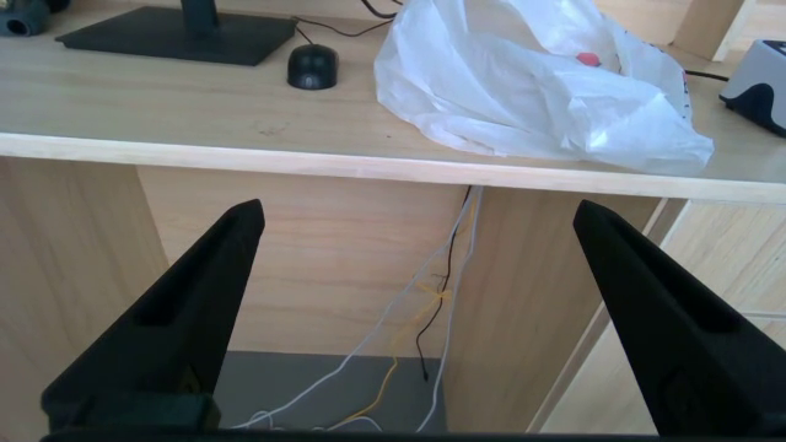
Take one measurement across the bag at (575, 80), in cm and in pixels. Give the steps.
Physical span ~ 27.6 cm
Endpoints: (376, 59), (686, 93)
Apparent span = sqrt((686 - 376)**2 + (93 - 59)**2) = 312 px
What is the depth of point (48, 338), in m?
0.630
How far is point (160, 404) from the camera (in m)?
0.061
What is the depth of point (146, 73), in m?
0.406
